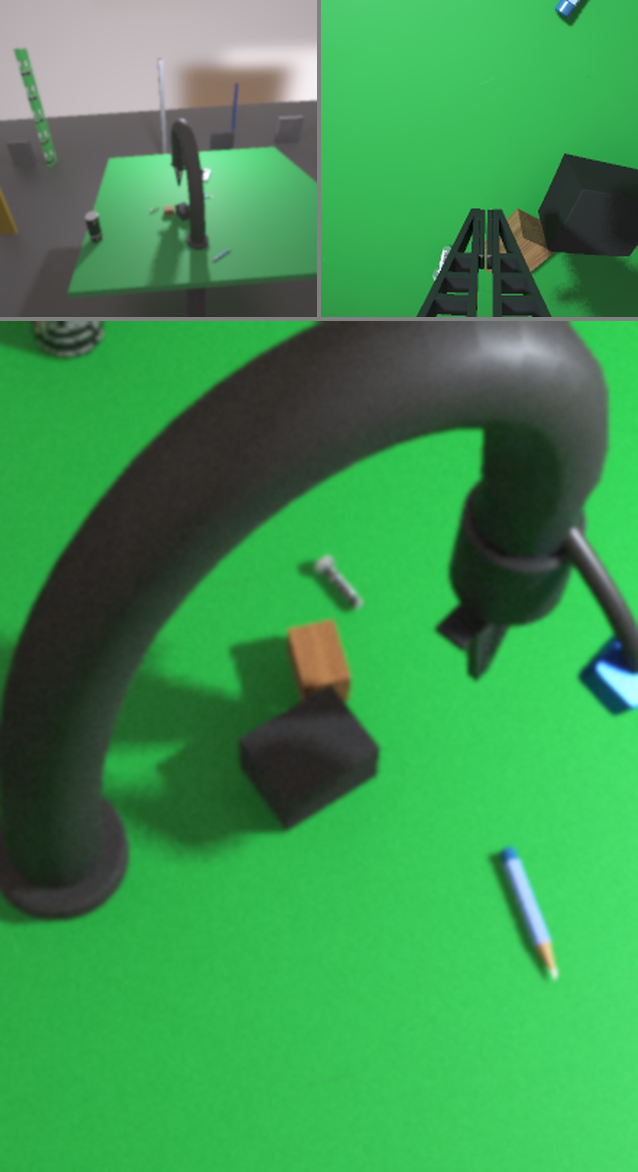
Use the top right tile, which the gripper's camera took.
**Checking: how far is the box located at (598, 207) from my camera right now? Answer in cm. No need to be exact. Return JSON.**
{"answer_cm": 18}

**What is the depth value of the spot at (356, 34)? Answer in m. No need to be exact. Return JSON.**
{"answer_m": 0.17}

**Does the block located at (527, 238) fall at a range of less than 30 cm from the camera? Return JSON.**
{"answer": true}

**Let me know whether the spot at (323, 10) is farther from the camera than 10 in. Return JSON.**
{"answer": false}

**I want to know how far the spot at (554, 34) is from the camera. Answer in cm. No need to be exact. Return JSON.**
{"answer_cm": 17}

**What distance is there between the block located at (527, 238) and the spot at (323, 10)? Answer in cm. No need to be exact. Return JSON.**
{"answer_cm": 21}

